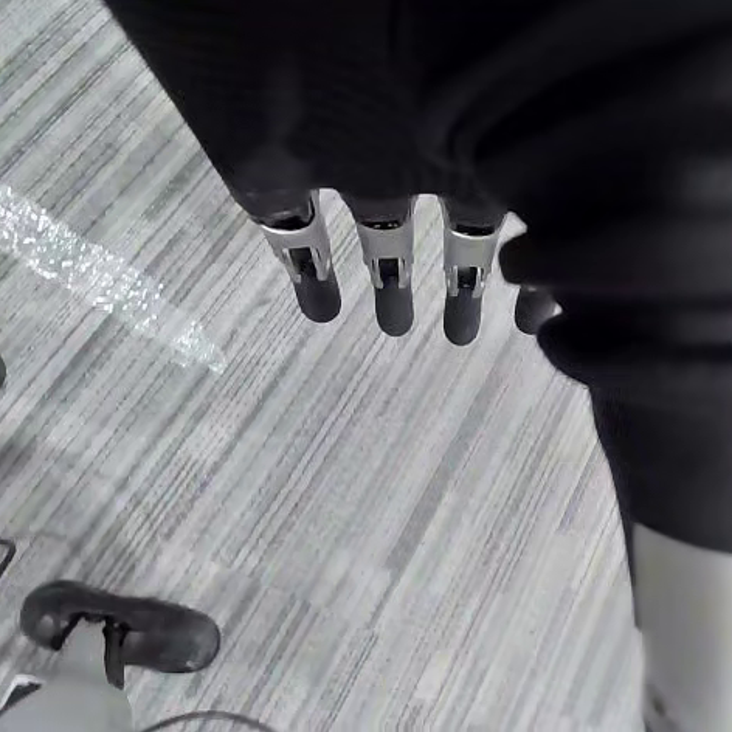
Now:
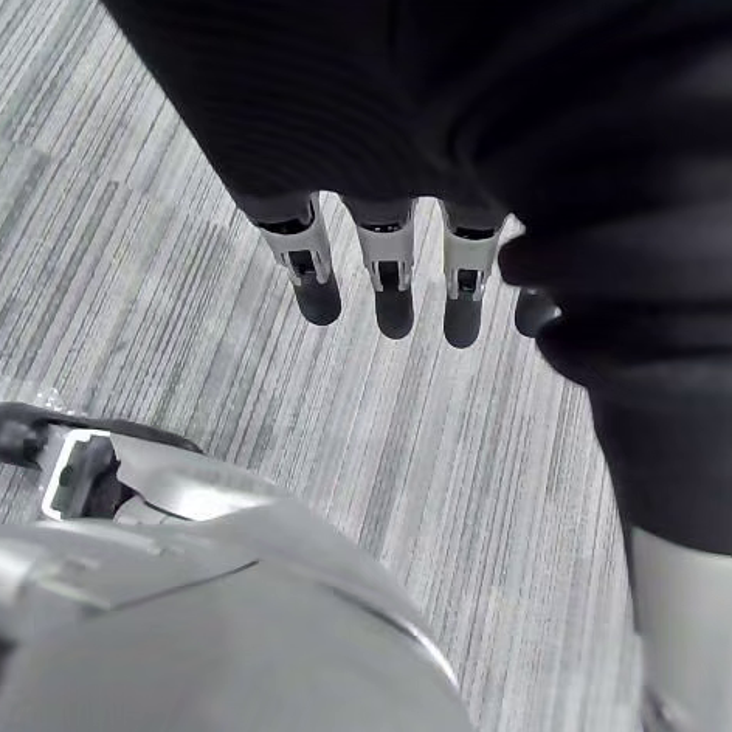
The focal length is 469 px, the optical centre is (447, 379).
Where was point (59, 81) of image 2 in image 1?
hidden
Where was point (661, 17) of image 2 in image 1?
on the gripper
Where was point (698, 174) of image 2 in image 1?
on the gripper
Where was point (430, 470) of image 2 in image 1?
[475, 480]
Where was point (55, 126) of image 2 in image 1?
hidden
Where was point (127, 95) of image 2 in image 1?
hidden
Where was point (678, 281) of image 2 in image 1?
on the gripper
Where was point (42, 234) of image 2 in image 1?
hidden
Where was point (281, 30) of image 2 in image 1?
on the gripper
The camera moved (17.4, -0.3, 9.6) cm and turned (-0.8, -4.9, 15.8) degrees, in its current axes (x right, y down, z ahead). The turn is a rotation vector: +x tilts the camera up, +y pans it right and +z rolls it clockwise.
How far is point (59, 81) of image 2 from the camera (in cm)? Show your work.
Same point in image 1: hidden, so can't triangulate
Depth ≈ 52.0 cm
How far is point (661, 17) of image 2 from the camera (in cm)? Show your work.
Same point in image 1: it moves with the camera, so can't triangulate
Depth ≈ 4.3 cm
